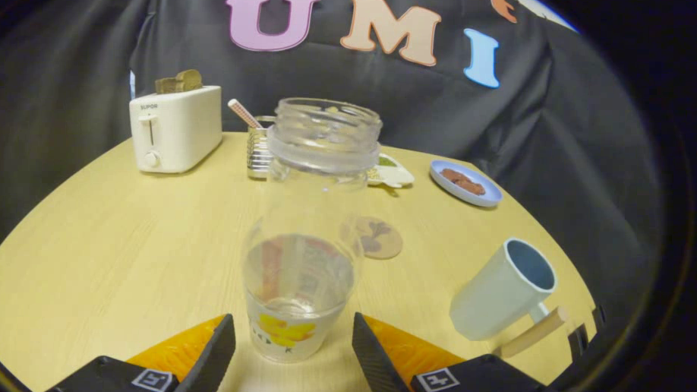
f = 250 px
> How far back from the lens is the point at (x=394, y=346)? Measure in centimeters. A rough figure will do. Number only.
10
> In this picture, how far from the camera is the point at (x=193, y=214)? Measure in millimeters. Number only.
282
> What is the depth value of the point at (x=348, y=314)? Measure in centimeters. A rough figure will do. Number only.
20
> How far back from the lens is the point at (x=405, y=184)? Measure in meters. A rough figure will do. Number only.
0.49
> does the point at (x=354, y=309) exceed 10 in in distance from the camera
no
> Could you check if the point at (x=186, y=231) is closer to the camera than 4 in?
no
